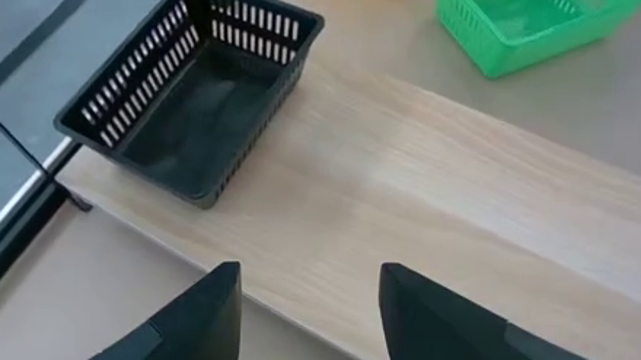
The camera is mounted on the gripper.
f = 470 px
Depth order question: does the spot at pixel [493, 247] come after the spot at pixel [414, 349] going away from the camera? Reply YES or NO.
YES
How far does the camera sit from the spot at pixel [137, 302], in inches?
12.6 inches
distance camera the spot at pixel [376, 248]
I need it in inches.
12.4 inches
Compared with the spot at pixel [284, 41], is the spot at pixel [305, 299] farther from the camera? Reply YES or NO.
NO
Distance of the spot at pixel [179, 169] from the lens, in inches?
12.7 inches
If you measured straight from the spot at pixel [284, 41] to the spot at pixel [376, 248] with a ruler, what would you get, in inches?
6.3 inches
